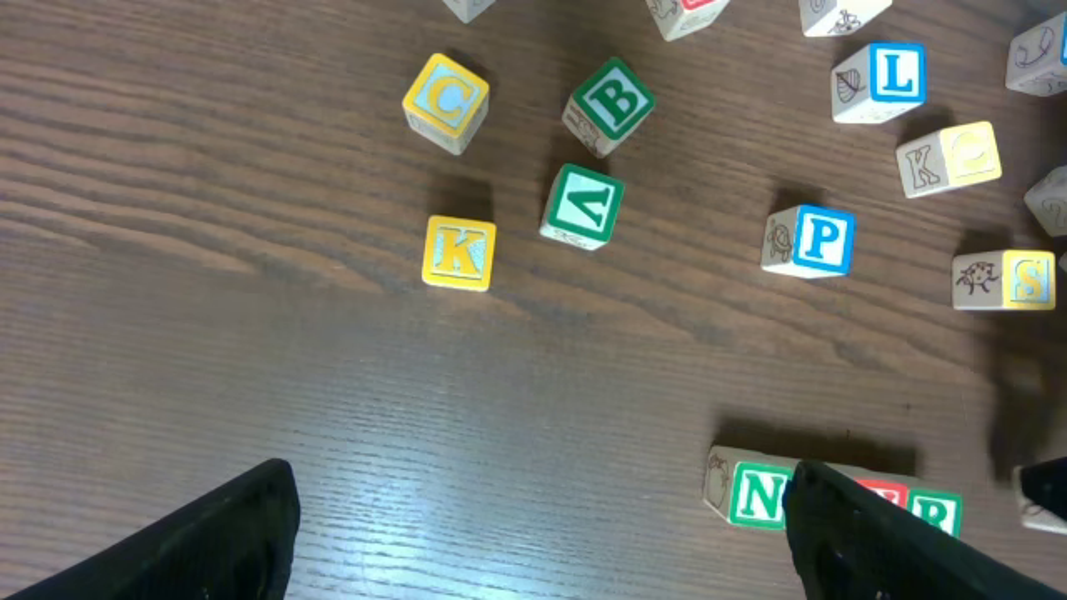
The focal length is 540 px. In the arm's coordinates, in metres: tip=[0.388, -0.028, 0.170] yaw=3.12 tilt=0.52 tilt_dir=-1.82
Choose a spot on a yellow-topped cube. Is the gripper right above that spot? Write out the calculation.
Yellow-topped cube: pixel (460, 239)
Where the gripper would land: (488, 386)
Gap right in the image: about -0.014 m
Gap up in the image: about 0.069 m
Image right, in the arm's axes = (cos(yaw), sin(yaw)) = (cos(3.12), sin(3.12)) = (-1.000, 0.022)
Image up, in the arm's axes = (-sin(yaw), cos(yaw)) = (-0.022, -1.000)
Move = gap right * image right + gap up * image up = -0.014 * (-1.000, 0.022) + 0.069 * (-0.022, -1.000) = (0.012, -0.069) m
Goal = tip + move = (0.388, -0.028) + (0.012, -0.069) = (0.400, -0.097) m
Length of the move = sqrt(0.012^2 + (-0.069)^2) = 0.070 m
Lined up (within 0.02 m)? 0.070 >= 0.02, so no
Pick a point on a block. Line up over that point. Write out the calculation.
Block: pixel (445, 100)
Where the gripper would land: (488, 386)
Gap right in the image: about -0.023 m
Gap up in the image: about 0.131 m
Image right, in the arm's axes = (cos(yaw), sin(yaw)) = (cos(3.12), sin(3.12)) = (-1.000, 0.022)
Image up, in the arm's axes = (-sin(yaw), cos(yaw)) = (-0.022, -1.000)
Move = gap right * image right + gap up * image up = -0.023 * (-1.000, 0.022) + 0.131 * (-0.022, -1.000) = (0.020, -0.132) m
Goal = tip + move = (0.388, -0.028) + (0.020, -0.132) = (0.408, -0.160) m
Length of the move = sqrt(0.020^2 + (-0.132)^2) = 0.134 m
Lined up to begin with (within 0.02 m)? 0.134 >= 0.02, so no
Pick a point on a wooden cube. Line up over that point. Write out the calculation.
Wooden cube: pixel (879, 80)
Where the gripper would land: (488, 386)
Gap right in the image: about 0.189 m
Gap up in the image: about 0.154 m
Image right, in the arm's axes = (cos(yaw), sin(yaw)) = (cos(3.12), sin(3.12)) = (-1.000, 0.022)
Image up, in the arm's axes = (-sin(yaw), cos(yaw)) = (-0.022, -1.000)
Move = gap right * image right + gap up * image up = 0.189 * (-1.000, 0.022) + 0.154 * (-0.022, -1.000) = (-0.192, -0.150) m
Goal = tip + move = (0.388, -0.028) + (-0.192, -0.150) = (0.196, -0.178) m
Length of the move = sqrt((-0.192)^2 + (-0.150)^2) = 0.244 m
Lined up to begin with (within 0.02 m)? 0.244 >= 0.02, so no
